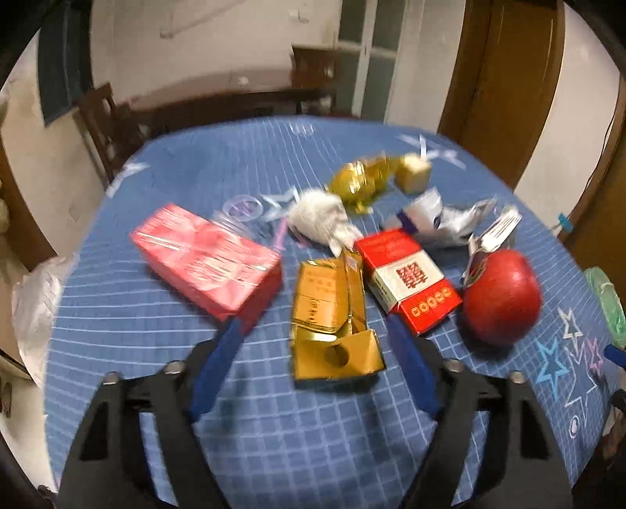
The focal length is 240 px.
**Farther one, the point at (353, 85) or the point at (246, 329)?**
The point at (353, 85)

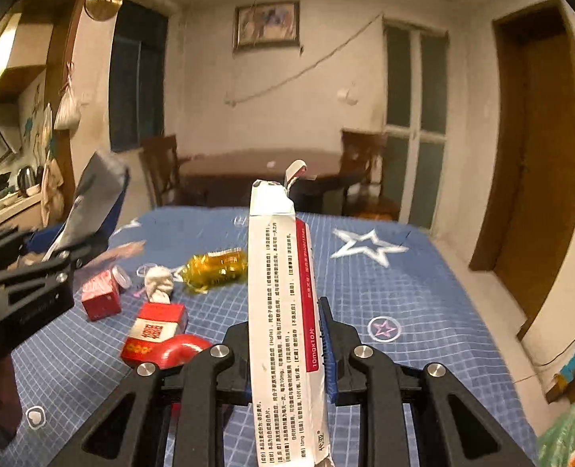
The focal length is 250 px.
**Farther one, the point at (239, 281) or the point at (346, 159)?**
The point at (346, 159)

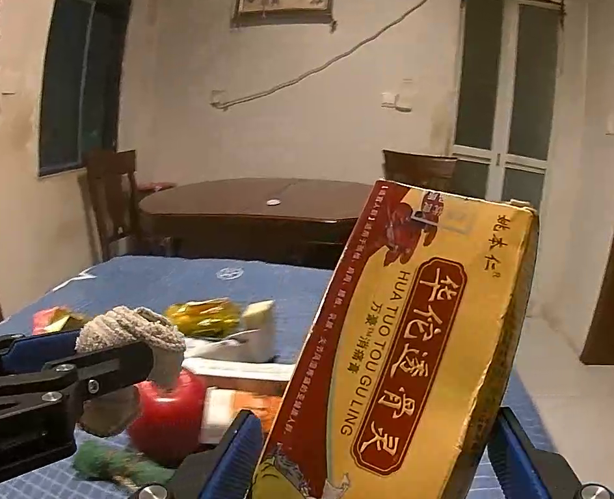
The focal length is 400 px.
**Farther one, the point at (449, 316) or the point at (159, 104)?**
The point at (159, 104)

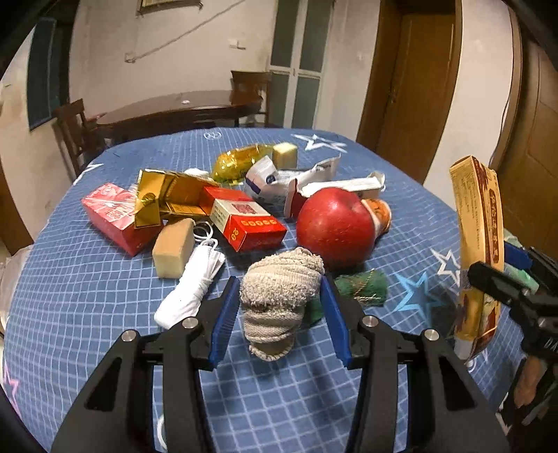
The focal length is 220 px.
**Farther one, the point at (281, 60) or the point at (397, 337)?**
The point at (281, 60)

